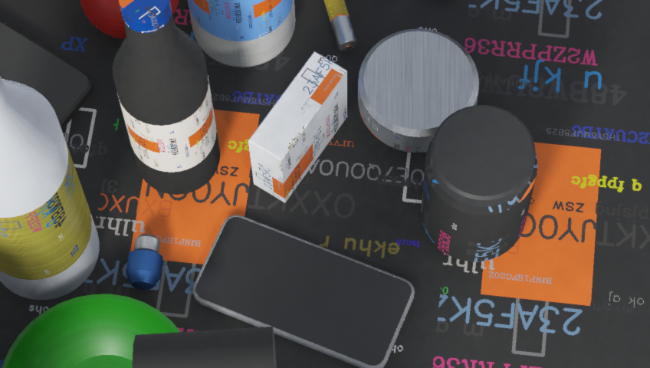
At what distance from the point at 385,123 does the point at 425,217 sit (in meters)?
0.074

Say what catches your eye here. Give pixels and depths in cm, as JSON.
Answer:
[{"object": "phone", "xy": [304, 292], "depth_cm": 124.0}, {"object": "can", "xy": [415, 87], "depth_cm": 127.0}]

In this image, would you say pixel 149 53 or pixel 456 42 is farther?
pixel 456 42

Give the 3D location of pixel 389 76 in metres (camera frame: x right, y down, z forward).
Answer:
(0.045, -0.076, 1.274)

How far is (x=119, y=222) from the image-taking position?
1.271 meters

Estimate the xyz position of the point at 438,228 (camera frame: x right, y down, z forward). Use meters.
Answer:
(0.077, 0.030, 1.222)

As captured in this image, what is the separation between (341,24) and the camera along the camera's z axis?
131.4 centimetres

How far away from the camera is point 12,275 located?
3.973 feet

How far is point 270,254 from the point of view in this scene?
1251 millimetres

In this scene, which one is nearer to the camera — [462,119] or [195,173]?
[462,119]

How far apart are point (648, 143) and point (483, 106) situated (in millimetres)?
169

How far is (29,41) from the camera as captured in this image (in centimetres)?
131.5

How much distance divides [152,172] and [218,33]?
0.110m

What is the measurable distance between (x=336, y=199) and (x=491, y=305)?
133mm

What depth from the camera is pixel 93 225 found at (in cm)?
123.5

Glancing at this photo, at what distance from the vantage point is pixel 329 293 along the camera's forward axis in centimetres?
123.9

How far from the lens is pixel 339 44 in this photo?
1311 mm

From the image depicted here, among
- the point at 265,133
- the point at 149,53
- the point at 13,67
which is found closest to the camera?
the point at 149,53
